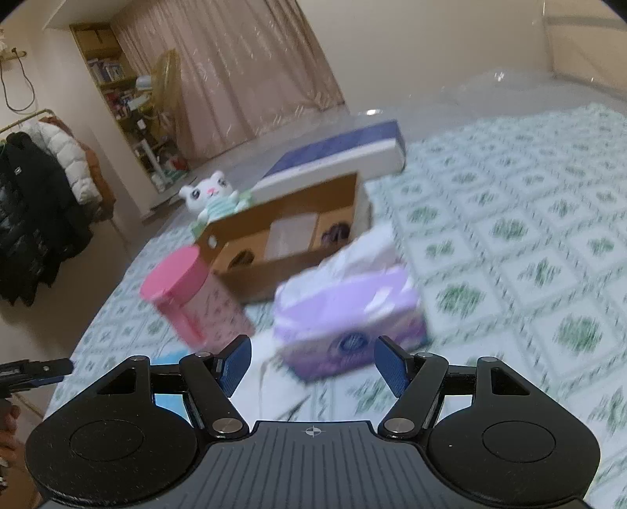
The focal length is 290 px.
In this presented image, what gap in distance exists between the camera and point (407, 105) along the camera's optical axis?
1004 millimetres

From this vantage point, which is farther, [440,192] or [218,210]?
[218,210]

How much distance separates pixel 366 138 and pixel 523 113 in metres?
0.475

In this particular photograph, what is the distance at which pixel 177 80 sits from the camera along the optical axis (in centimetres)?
140.6

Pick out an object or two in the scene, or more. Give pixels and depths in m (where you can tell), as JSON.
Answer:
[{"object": "rack", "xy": [46, 111]}, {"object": "purple tissue pack", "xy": [348, 317], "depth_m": 0.241}]

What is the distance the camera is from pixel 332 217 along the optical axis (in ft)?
1.711

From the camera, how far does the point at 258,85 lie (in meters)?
1.824

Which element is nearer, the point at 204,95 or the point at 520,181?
the point at 520,181

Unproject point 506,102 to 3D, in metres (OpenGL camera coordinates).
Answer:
(0.618, 0.538, -0.669)

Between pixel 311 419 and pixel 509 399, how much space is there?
8.52 inches

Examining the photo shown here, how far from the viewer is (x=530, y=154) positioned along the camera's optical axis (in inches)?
15.88

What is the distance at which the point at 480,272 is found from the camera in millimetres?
288

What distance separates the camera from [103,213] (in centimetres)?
112.7

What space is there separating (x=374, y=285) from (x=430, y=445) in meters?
0.202

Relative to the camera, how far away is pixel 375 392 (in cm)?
24.1

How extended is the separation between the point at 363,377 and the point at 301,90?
2120mm

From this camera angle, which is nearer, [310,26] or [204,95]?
[310,26]

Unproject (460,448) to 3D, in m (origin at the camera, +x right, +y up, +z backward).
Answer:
(0.032, -0.039, -0.049)
